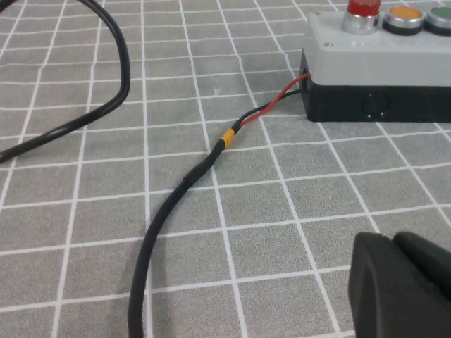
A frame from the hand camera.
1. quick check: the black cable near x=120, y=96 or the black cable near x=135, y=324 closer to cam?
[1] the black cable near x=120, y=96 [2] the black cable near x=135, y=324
[2]
